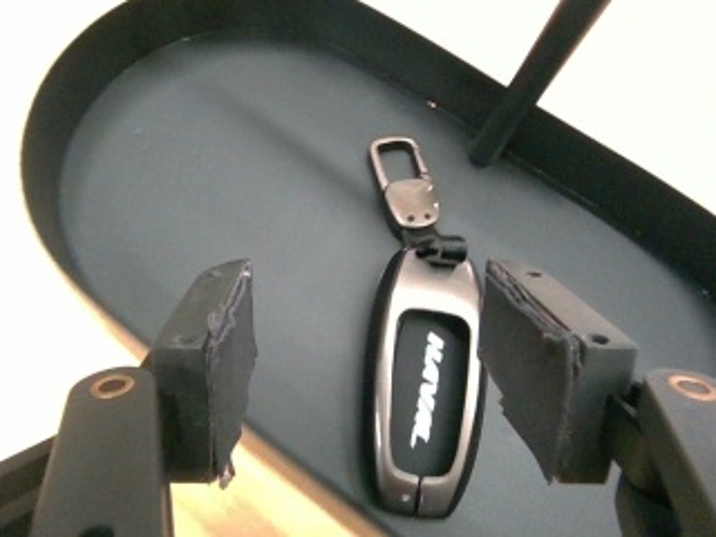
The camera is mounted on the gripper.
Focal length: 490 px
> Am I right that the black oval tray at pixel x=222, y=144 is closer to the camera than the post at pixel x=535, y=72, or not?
No
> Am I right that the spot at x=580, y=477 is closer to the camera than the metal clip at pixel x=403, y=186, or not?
Yes
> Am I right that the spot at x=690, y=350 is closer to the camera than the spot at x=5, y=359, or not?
No
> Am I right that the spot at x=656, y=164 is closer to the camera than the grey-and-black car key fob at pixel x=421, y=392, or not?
No
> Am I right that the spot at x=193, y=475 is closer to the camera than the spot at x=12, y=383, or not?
Yes
